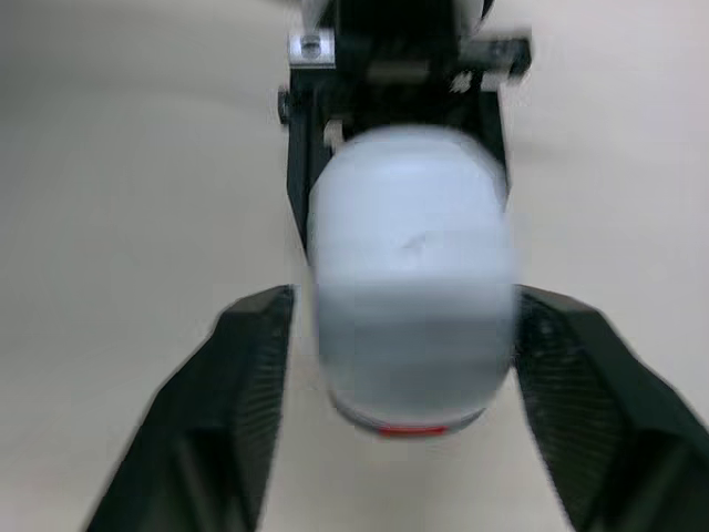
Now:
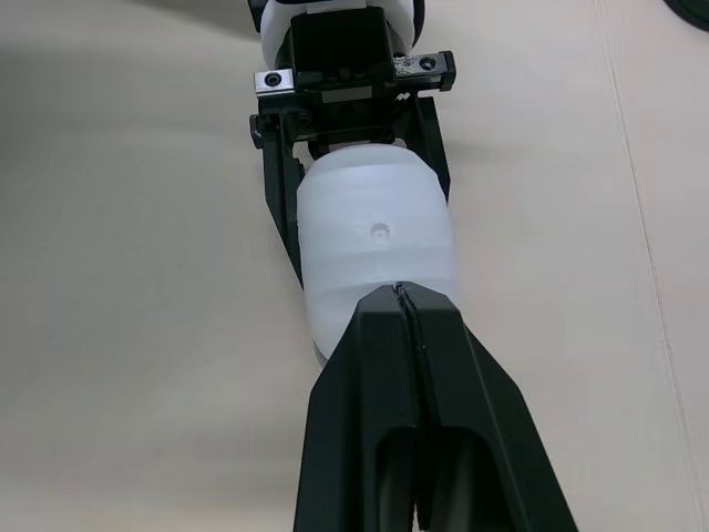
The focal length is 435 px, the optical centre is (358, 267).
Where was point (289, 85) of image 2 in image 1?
[330, 59]
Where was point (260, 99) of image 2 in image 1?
[294, 71]
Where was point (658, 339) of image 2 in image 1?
out of view
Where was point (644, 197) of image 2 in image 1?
out of view
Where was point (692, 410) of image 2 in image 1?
out of view
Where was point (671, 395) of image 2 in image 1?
out of view
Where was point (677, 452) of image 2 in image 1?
out of view
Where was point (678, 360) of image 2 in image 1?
out of view
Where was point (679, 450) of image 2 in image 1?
out of view
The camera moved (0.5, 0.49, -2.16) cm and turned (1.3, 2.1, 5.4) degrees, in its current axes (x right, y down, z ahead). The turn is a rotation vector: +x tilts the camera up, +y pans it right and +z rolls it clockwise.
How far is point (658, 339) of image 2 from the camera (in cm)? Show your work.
Match in image 1: out of view, so can't triangulate
Depth ≈ 24.2 cm
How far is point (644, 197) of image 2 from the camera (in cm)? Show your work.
Match in image 1: out of view, so can't triangulate
Depth ≈ 26.7 cm
